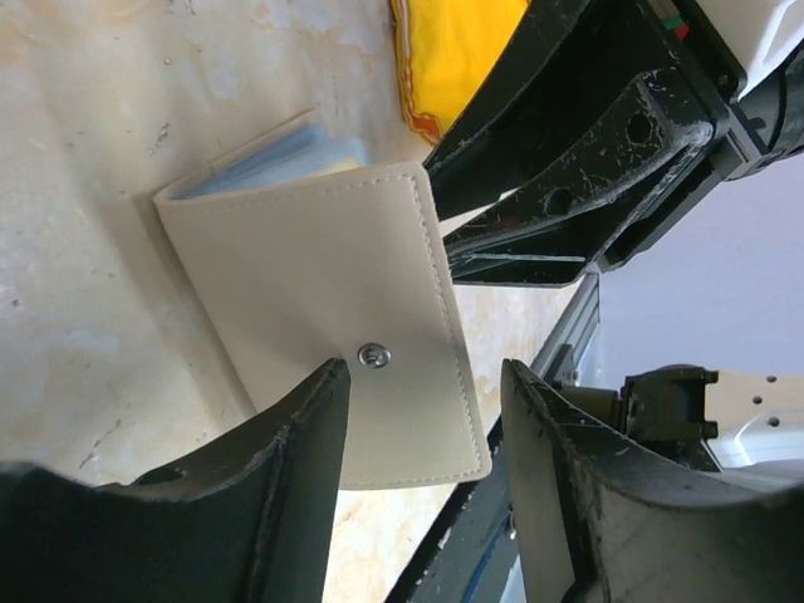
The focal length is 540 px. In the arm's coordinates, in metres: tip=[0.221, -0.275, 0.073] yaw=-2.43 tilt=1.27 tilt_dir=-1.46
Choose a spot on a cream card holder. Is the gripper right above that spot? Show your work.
Cream card holder: at (312, 254)
Spot straight below the gripper: (422, 371)
Offset right in the image ≈ -0.029 m
Offset up in the image ≈ 0.030 m
Image right, in the arm's axes = (cos(yaw), sin(yaw)) = (cos(-2.43), sin(-2.43)) = (-0.757, -0.653)
Image up, in the arm's axes = (-sin(yaw), cos(yaw)) = (0.653, -0.757)
Move = offset right * image right + offset up * image up = -0.029 * (-0.757, -0.653) + 0.030 * (0.653, -0.757) = (0.042, -0.004) m
New position = tip + move = (0.221, -0.275) + (0.042, -0.004) = (0.263, -0.279) m
Distance to move = sqrt(0.042^2 + (-0.004)^2) = 0.042 m
Lined up (within 0.02 m)? 0.042 >= 0.02, so no
